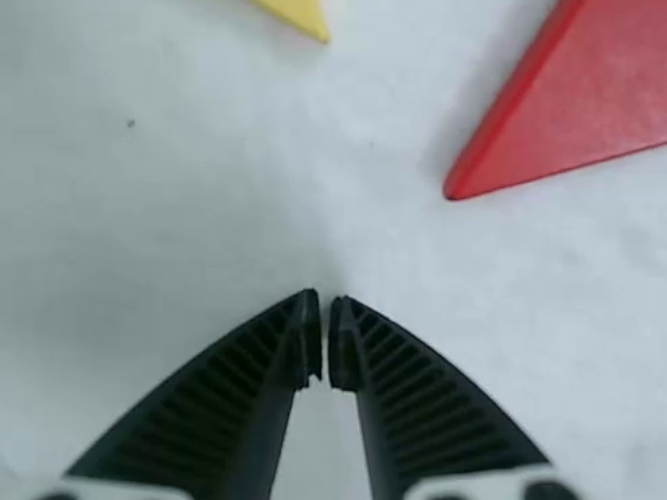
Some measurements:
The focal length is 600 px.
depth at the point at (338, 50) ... 10 centimeters
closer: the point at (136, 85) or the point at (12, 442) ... the point at (136, 85)
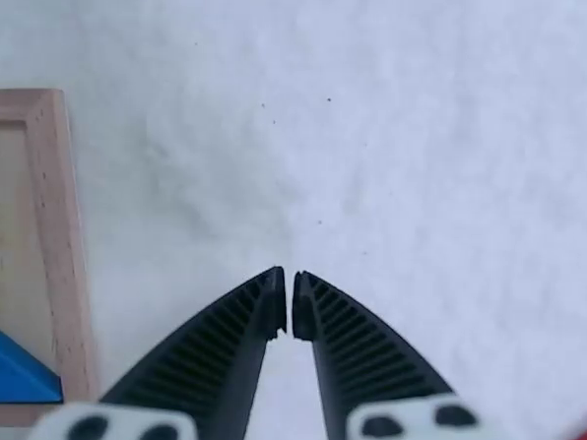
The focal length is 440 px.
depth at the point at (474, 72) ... 14 centimeters
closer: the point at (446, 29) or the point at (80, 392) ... the point at (446, 29)
